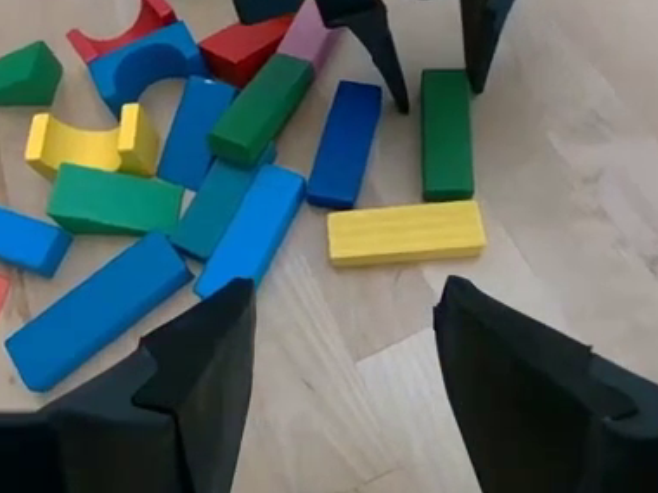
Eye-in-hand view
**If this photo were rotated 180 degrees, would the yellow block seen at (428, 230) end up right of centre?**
no

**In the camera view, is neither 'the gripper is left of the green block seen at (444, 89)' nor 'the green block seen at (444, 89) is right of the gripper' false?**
yes

